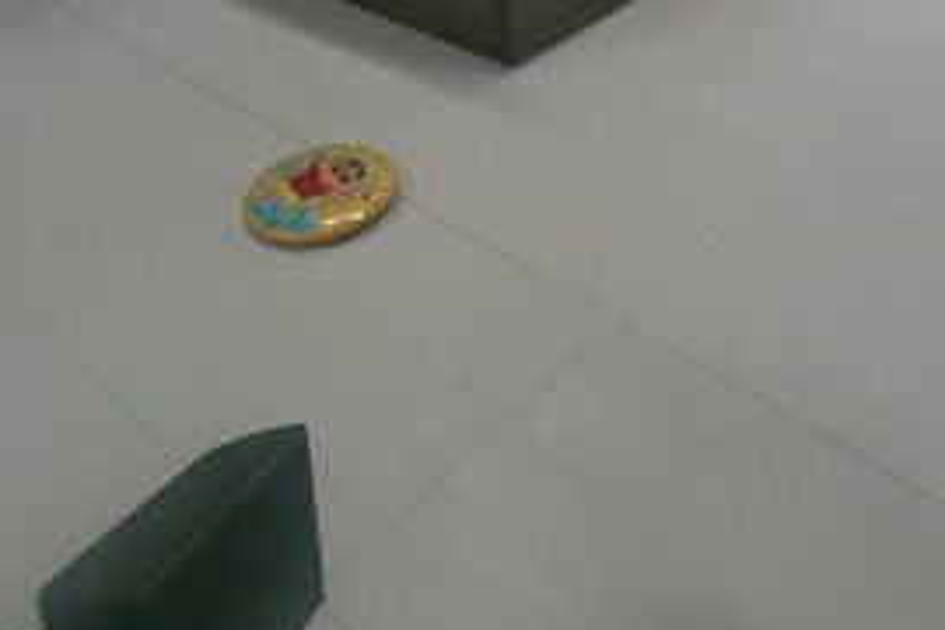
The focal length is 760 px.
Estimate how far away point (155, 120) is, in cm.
25.1
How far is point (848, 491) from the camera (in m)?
0.153
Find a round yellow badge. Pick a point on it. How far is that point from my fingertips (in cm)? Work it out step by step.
Where the fingertips would meet: at (629, 463), depth: about 11.2 cm
Round yellow badge: at (327, 190), depth: about 21.0 cm
Ahead = object depth - fingertip depth = 21.0 - 11.2 = 9.8 cm
Right of the fingertips: about -7.6 cm
Down from the fingertips: about -7.0 cm
Straight-line distance = sqrt(ahead^2 + right^2 + down^2) = sqrt(9.8^2 + (-7.6)^2 + (-7.0)^2) = 14.2 cm
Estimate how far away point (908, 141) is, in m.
0.226
